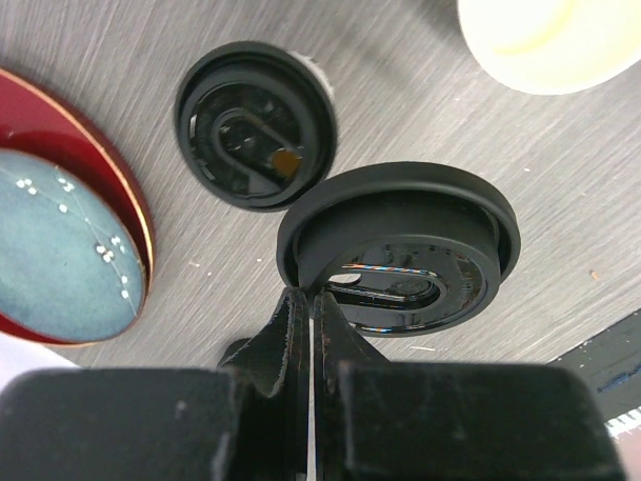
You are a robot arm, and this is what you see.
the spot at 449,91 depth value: 0.30 metres
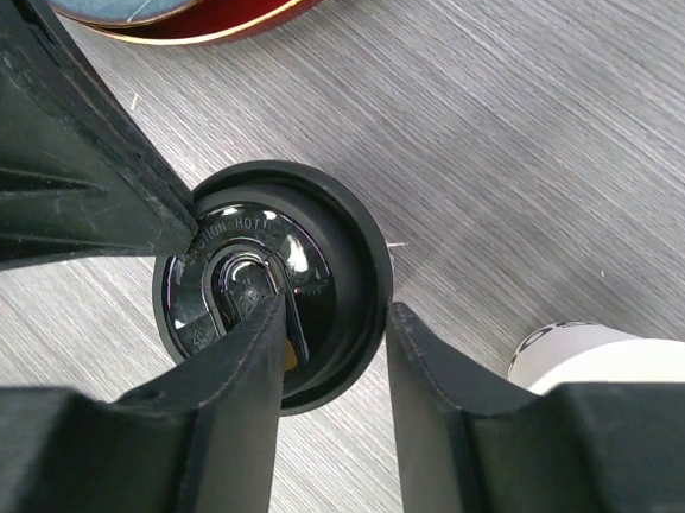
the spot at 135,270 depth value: 0.30 metres
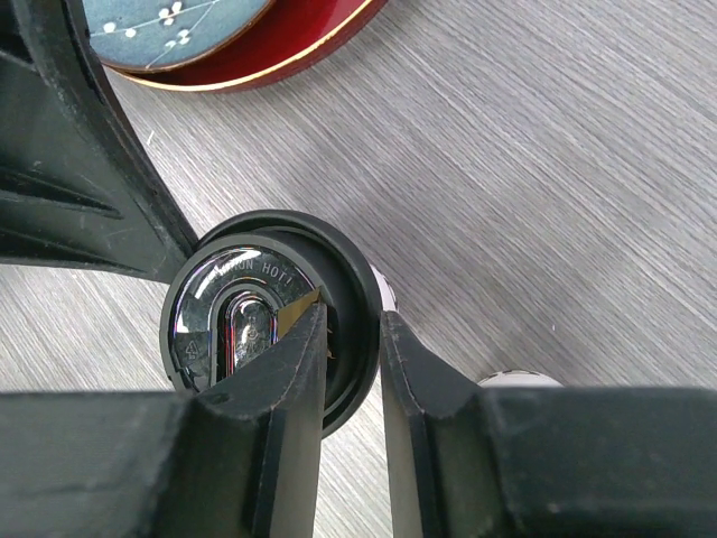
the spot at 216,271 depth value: 0.15 metres
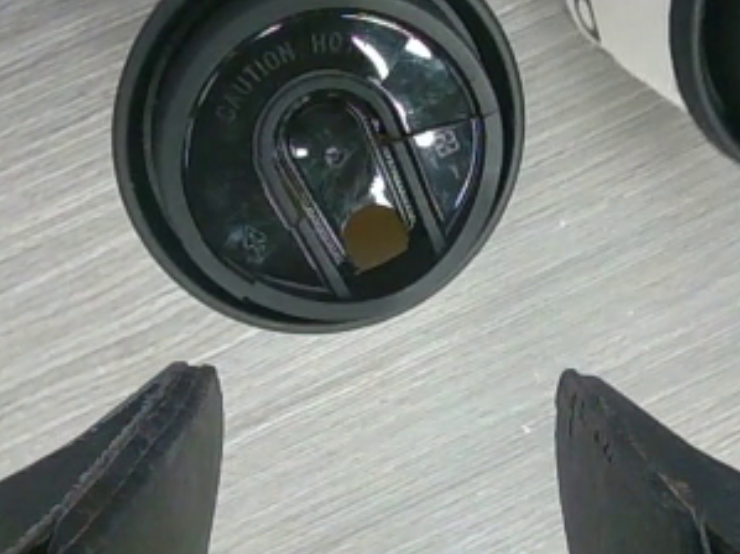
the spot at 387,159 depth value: 0.20 metres
